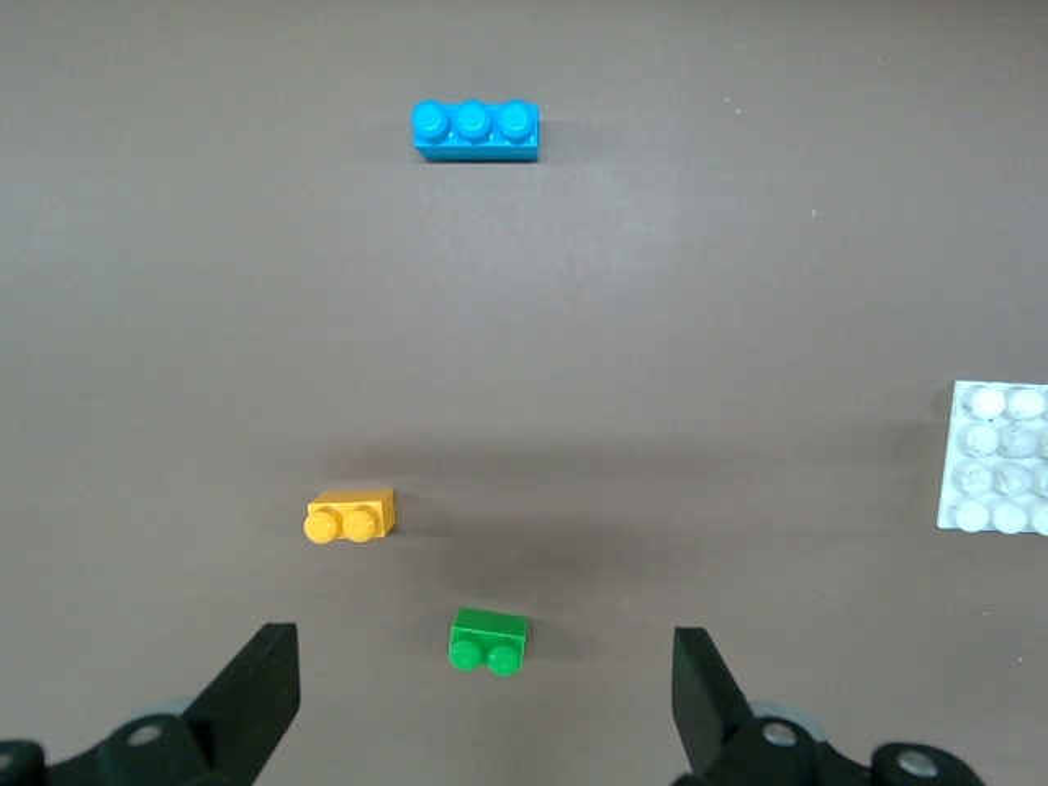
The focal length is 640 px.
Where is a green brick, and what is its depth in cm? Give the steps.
Location: (485, 637)
Edges: (451, 637), (524, 647)
Span in the image = √((524 − 451)² + (647 − 637)²) = 74 px
True span ≈ 6.2 cm
Distance from the camera = focal length × true span ÷ span in the image = 640 × 6.2 ÷ 74 = 53.6 cm
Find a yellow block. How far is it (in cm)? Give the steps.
Location: (357, 516)
Edges: (306, 518), (393, 514)
Span in the image = √((393 − 306)² + (518 − 514)²) = 87 px
True span ≈ 6.9 cm
Distance from the camera = focal length × true span ÷ span in the image = 640 × 6.9 ÷ 87 = 50.8 cm
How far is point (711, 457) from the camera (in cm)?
54.2
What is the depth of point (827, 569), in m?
0.552
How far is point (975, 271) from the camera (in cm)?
51.5
